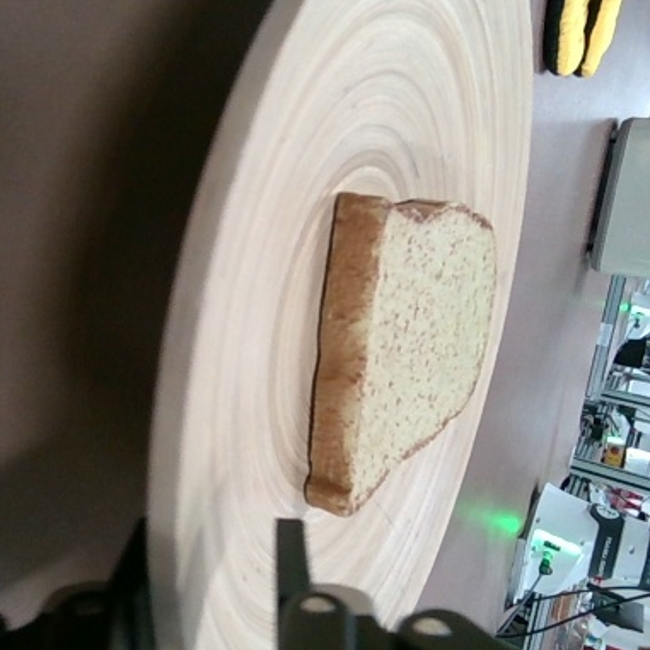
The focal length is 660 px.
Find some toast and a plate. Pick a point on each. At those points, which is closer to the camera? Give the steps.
Toast: pixel (412, 343), depth ~ 27.3 cm
Plate: pixel (394, 87), depth ~ 22.7 cm
Comparison: 22.7 < 27.3
Answer: plate
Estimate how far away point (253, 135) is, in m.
0.116
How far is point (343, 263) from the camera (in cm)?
22.8
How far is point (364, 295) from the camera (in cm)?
22.8
